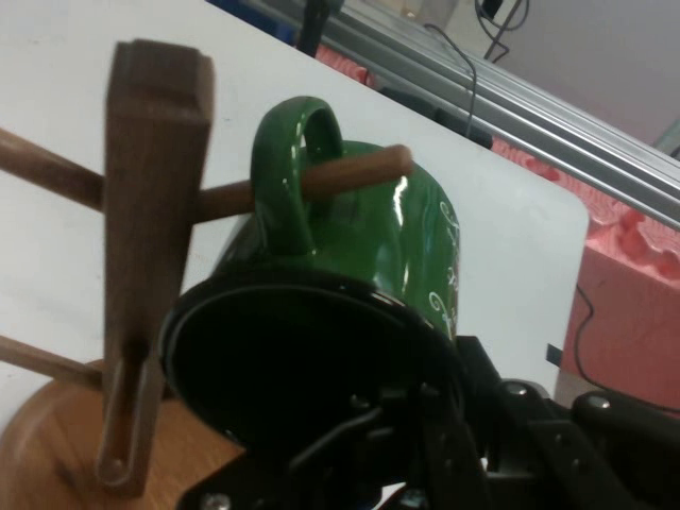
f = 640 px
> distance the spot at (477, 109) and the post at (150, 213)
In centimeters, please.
Around 77.4 centimeters.
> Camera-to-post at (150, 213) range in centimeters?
Around 17.2 centimeters.
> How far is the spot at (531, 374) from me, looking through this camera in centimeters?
Around 53.6 centimeters.
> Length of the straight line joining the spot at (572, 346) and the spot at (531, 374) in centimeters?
Around 74.0 centimeters.
